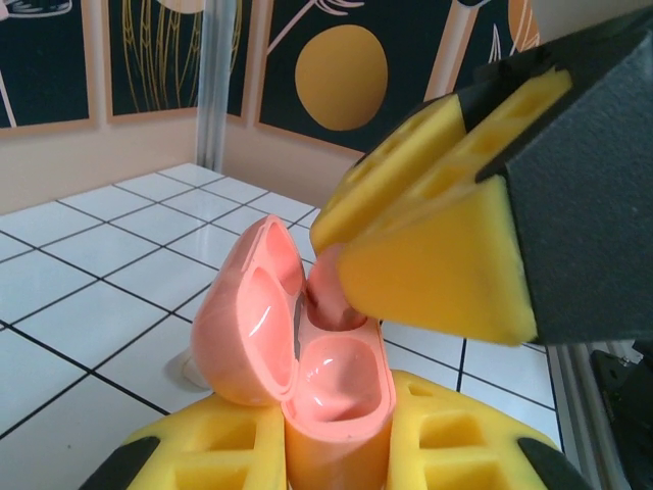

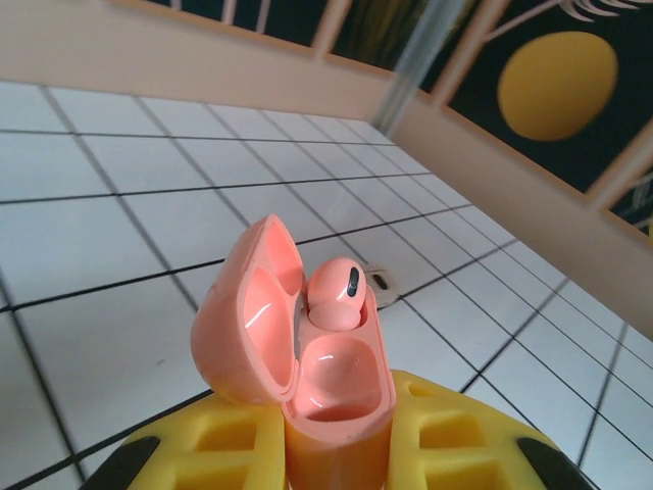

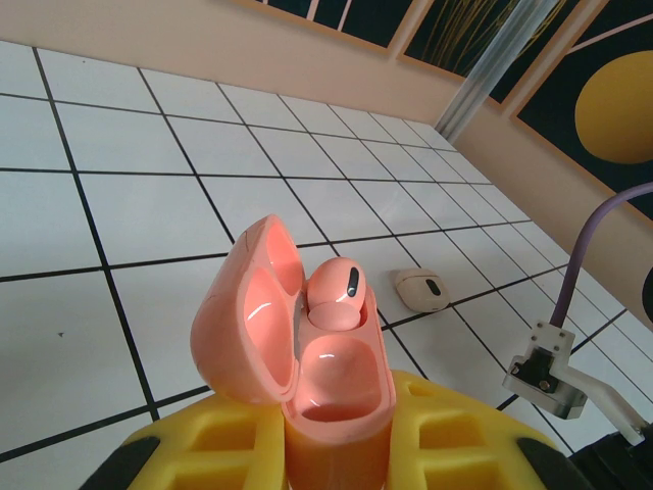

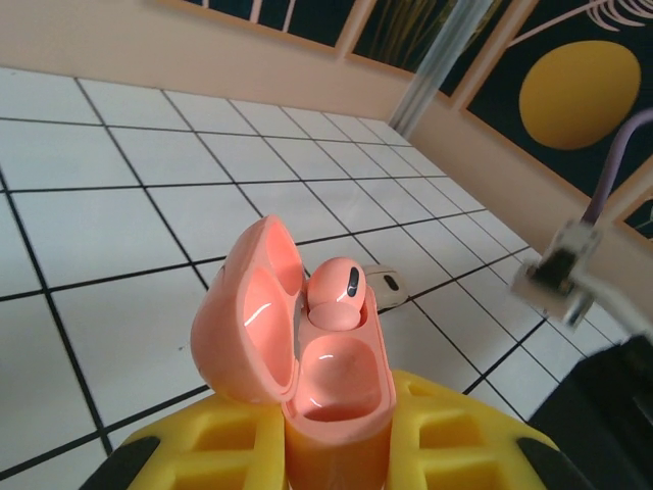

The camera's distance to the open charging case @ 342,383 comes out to 7.9 cm.
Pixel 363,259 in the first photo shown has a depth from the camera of 8.4 cm.
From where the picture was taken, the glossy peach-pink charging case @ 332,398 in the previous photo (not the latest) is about 7.6 cm away.
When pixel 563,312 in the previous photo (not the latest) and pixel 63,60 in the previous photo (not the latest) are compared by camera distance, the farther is pixel 63,60 in the previous photo (not the latest).
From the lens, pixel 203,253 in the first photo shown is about 54.2 cm away.
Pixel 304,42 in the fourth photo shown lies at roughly 61.0 cm from the camera.
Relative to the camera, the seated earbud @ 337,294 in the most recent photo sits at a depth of 9.6 cm.
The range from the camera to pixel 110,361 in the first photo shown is 35.5 cm.
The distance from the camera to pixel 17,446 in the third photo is 18.0 cm.
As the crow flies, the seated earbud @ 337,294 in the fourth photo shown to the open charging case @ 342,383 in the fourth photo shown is 2.3 cm.
